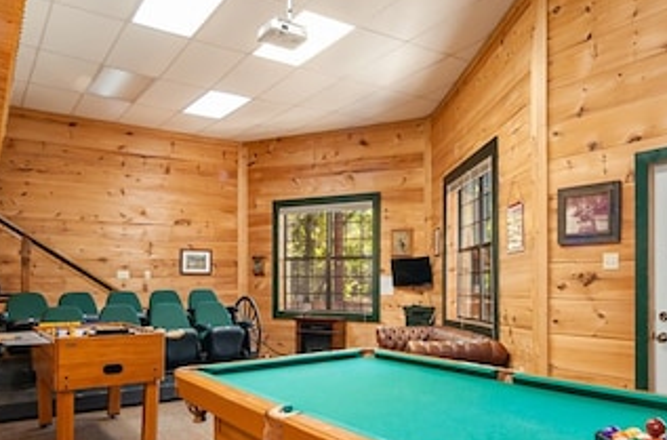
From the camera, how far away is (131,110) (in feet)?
24.1

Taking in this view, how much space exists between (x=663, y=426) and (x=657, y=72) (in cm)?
256

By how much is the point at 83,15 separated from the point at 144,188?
3397mm

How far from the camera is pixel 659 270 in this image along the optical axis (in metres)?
3.17

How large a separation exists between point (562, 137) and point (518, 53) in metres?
0.99

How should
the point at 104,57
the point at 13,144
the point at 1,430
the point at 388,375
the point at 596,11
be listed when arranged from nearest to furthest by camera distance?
the point at 388,375 → the point at 596,11 → the point at 1,430 → the point at 104,57 → the point at 13,144

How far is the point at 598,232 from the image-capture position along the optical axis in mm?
3462

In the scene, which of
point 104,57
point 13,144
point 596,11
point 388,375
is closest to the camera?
point 388,375

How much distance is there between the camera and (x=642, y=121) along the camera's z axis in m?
3.31

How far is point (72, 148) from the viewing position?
7.70m

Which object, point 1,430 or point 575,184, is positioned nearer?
point 575,184

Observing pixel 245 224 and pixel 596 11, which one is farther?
pixel 245 224

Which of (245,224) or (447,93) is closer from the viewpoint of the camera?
(447,93)

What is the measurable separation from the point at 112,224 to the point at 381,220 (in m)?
3.59

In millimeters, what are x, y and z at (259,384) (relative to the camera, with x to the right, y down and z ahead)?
(-321, 749, 2453)

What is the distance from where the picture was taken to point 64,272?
7.45 m

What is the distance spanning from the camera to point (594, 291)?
11.3 ft

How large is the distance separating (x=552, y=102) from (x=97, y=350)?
3.59 m

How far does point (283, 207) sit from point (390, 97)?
250cm

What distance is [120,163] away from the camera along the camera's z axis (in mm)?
7933

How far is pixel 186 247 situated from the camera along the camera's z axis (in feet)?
26.8

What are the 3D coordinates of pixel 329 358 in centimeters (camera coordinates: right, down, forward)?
(-1, 81, 312)

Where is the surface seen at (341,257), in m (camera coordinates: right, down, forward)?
(0.16, 0.58, 7.85)
